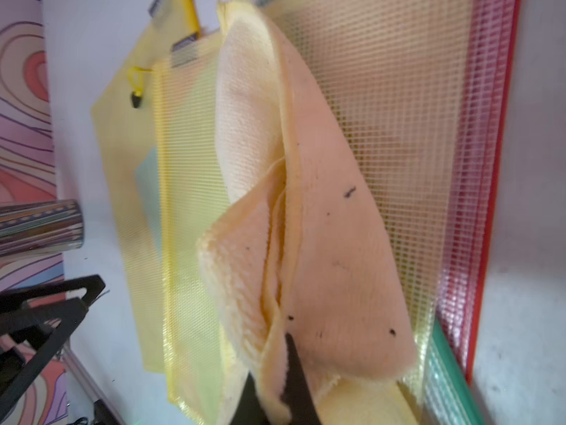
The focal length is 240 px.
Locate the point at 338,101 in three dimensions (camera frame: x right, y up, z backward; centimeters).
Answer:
(3.3, 6.2, -14.1)

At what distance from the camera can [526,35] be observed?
0.321 ft

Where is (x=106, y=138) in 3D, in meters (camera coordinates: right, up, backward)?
(-0.248, 0.097, -0.336)

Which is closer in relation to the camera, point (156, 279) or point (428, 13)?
point (428, 13)

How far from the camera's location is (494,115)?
4.13 inches

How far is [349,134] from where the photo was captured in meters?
0.139

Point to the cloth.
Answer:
(321, 227)

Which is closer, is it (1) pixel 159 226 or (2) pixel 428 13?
(2) pixel 428 13

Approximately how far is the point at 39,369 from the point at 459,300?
0.274 metres

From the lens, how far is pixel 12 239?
1.110 ft

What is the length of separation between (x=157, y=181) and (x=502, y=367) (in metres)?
0.305

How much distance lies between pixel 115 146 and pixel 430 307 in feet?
1.260

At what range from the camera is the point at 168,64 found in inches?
9.28

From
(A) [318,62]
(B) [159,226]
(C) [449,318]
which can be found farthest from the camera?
(B) [159,226]

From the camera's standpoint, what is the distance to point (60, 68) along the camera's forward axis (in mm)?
425

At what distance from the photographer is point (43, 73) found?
452 mm

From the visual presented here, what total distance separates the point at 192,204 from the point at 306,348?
0.179 meters

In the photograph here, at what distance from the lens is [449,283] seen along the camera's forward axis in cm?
12.0
